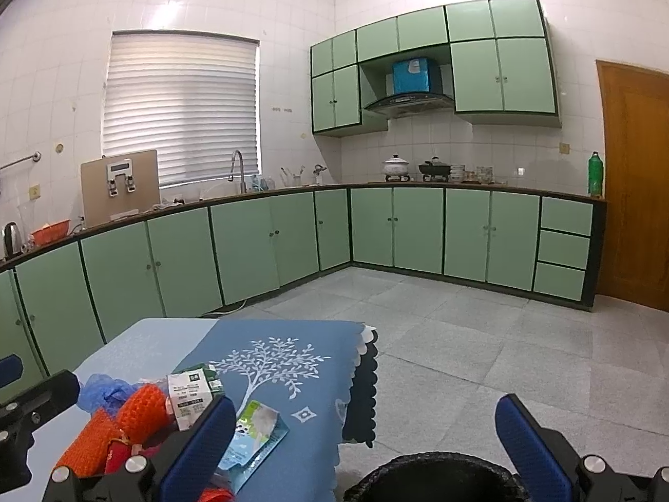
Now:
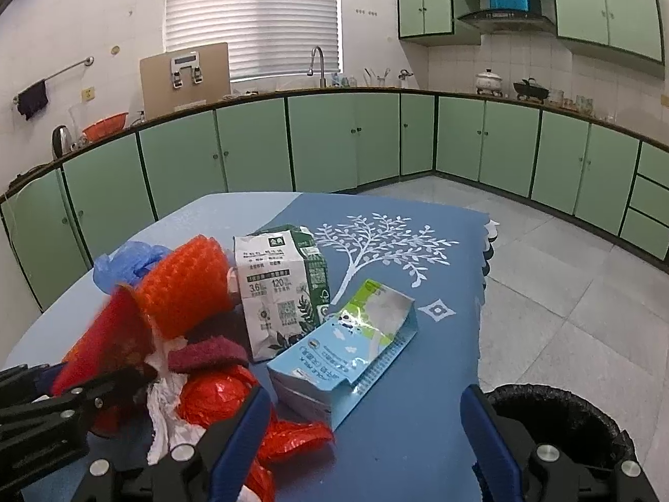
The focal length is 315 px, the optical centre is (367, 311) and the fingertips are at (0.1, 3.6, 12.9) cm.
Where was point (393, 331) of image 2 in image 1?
[268, 433]
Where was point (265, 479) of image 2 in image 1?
out of view
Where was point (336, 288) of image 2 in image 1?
[238, 404]
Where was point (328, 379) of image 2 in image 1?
[227, 463]
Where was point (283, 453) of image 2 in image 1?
out of view
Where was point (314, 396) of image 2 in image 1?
[219, 473]
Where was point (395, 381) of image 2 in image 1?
[272, 463]
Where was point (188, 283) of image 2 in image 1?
[146, 415]
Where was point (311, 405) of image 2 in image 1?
[218, 478]
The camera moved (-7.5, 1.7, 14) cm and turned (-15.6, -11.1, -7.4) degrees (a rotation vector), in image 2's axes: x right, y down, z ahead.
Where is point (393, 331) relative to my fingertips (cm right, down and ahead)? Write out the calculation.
Match in image 1: (268, 433)
Lens distortion: too large to triangulate
Estimated depth ≈ 22.6 cm
Right of the camera = (x - centre x) * depth / focal length = (393 - 367) * 22.6 / 315 = 1.9 cm
Down from the camera = (y - centre y) * depth / focal length = (331 - 311) * 22.6 / 315 = 1.4 cm
Offset = (right, down, depth) - fingertips = (1.9, 1.4, 22.6) - (0.1, 3.6, 12.9) = (1.8, -2.2, 9.7) cm
Between the fingers? no
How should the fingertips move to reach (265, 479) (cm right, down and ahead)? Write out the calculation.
Match in image 1: out of view, so can't triangulate
Estimated depth ≈ 12.6 cm
Right of the camera ≈ -4.7 cm
Down from the camera ≈ 7.8 cm
Offset = (right, down, depth) - fingertips = (-4.7, 7.8, 12.6) - (0.1, 3.6, 12.9) = (-4.8, 4.2, -0.3) cm
Between the fingers? no
